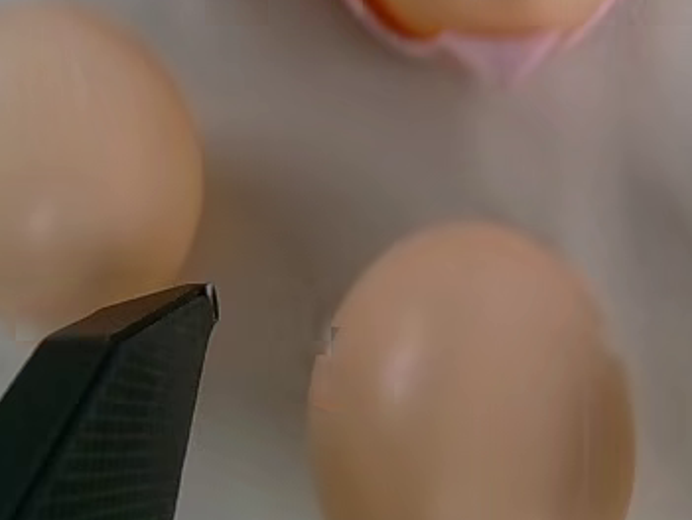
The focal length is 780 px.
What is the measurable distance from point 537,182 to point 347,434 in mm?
55

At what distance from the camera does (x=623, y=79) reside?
0.124 m

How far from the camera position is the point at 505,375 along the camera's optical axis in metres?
0.082

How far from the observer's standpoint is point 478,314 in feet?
0.271

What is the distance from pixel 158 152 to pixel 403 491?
0.171 feet

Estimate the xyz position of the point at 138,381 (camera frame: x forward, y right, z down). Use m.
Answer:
(0.080, -0.020, 0.012)

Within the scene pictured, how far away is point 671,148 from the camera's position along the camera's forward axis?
12.0 centimetres

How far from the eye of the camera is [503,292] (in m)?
0.085

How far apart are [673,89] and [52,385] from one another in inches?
4.01

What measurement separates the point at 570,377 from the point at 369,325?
0.074 ft

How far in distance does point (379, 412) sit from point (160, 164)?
0.043 meters

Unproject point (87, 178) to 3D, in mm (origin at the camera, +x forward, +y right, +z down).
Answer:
(96, -30, -10)

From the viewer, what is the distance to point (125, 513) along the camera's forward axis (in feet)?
0.248

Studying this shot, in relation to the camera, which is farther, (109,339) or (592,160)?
(592,160)

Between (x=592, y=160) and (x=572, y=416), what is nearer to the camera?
(x=572, y=416)

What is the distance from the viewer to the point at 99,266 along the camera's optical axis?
0.099 m

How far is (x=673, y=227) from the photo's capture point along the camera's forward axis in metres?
0.116

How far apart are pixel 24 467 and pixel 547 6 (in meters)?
0.081

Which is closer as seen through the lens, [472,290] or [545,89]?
[472,290]

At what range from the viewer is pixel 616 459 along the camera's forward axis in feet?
0.279

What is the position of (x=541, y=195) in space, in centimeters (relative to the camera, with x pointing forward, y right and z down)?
(12.0, 3.1, -1.0)
